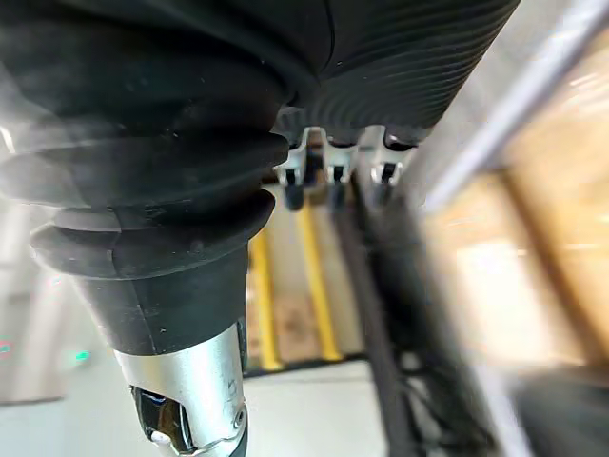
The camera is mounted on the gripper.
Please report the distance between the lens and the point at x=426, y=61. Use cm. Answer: 7.4 cm
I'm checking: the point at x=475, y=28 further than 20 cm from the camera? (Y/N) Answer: N
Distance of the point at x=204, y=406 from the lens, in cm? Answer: 8.1 cm
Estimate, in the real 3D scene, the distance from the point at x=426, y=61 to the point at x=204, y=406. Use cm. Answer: 11.1 cm
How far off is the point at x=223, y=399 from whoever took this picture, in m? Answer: 0.084 m
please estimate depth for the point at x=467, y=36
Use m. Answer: 0.067 m
